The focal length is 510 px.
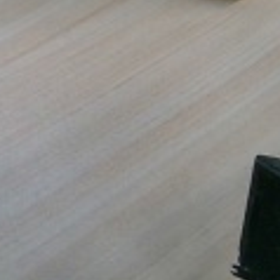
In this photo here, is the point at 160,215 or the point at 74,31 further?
the point at 74,31

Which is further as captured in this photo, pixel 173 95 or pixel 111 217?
pixel 173 95

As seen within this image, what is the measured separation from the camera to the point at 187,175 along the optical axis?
0.15m

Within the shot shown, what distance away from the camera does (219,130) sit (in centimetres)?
15.9

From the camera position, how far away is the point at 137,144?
0.15 metres

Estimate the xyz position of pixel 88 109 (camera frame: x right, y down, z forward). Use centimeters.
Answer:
(-1.6, -0.9, 15.3)

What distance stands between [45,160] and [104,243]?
0.03 metres

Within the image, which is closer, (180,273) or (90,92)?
(180,273)

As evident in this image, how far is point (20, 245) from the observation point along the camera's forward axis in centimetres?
12.5

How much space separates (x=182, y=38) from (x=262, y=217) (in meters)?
0.09

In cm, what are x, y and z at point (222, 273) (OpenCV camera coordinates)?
(1.9, 3.3, 13.4)

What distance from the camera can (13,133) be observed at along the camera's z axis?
143 millimetres

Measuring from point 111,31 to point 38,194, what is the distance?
2.55 inches

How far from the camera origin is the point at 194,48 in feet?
0.57

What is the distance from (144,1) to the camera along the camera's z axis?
0.599 ft

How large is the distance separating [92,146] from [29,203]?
0.084 feet

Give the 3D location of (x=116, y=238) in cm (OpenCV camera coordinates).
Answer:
(-0.6, 2.5, 13.3)

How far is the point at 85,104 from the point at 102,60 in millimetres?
19

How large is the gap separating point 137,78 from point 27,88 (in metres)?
0.03

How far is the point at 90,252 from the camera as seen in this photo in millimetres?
129

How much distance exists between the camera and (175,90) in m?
0.16
